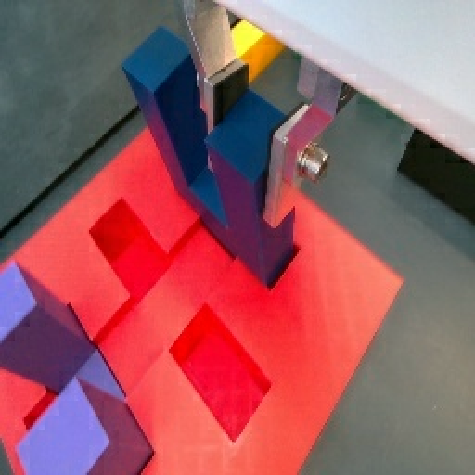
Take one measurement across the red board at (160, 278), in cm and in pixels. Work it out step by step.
Actual span ≈ 22.9 cm
Opposite edges: (70, 201), (325, 420)
Apparent span = √((325 − 70)² + (420 − 201)²) = 336 px
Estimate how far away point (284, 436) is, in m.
0.164
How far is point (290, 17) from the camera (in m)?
0.071
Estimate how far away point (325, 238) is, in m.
0.211
